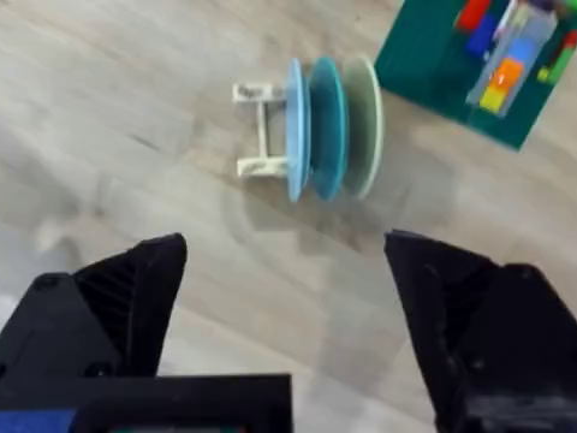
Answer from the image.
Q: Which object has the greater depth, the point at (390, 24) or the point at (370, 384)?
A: point at (370, 384)
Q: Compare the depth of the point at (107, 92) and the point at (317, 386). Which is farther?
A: point at (317, 386)
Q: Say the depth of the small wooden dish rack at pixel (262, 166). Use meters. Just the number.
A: 0.408
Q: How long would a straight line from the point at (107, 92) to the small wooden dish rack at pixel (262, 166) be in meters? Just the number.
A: 0.160
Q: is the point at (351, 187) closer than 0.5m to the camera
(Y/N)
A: Y
